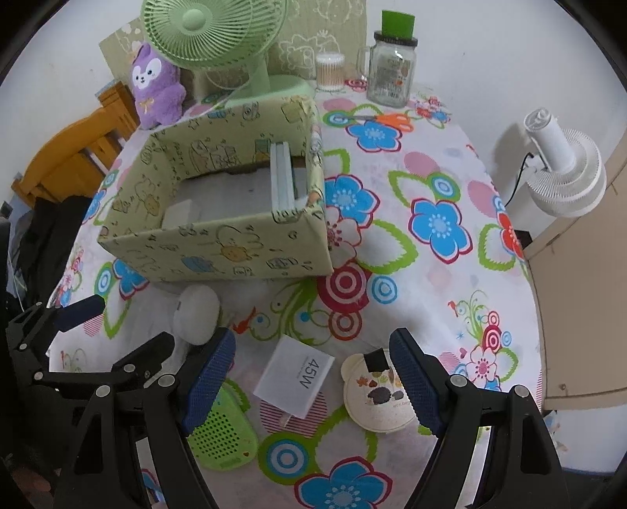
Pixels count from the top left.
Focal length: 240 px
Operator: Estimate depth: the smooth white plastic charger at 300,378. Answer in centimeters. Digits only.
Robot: 17
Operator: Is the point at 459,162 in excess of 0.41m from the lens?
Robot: No
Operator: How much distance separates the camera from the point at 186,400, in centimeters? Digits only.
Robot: 6
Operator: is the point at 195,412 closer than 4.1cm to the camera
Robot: No
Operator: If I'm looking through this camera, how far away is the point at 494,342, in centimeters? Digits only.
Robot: 19
